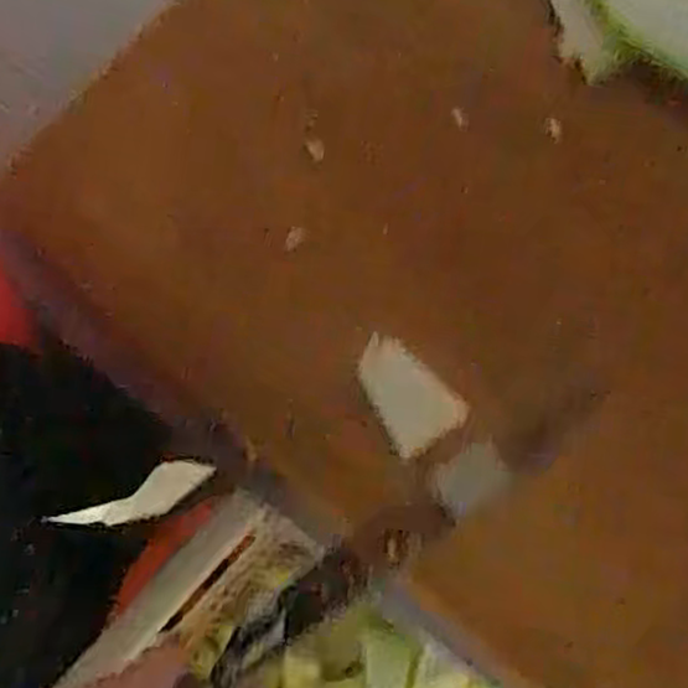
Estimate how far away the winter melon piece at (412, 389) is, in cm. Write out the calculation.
Endpoints: (370, 337), (443, 438)
Real size ≈ 6.4 cm
Size in pixels = √((443 - 370)² + (438 - 337)²) = 125 px
Focal length ≈ 910 px
Distance = focal length × real size / size in pixels = 910 × 6.4 / 125 = 46.6 cm
